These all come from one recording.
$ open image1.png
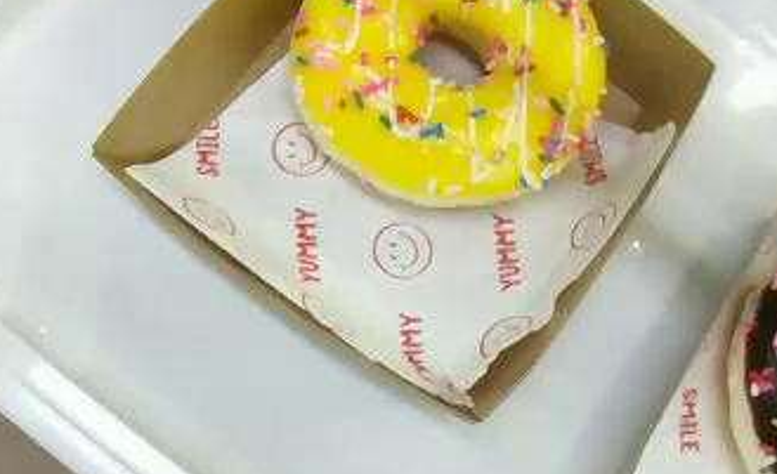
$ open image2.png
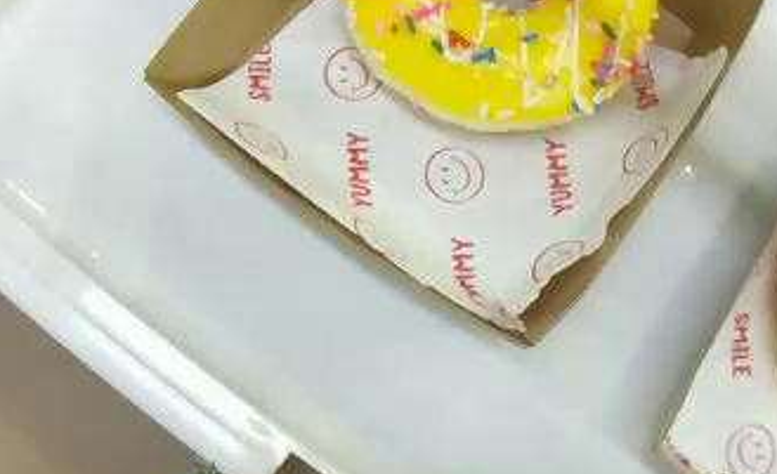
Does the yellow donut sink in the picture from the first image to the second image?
No.

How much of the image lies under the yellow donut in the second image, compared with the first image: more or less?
More.

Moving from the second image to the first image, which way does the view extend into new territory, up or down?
Up.

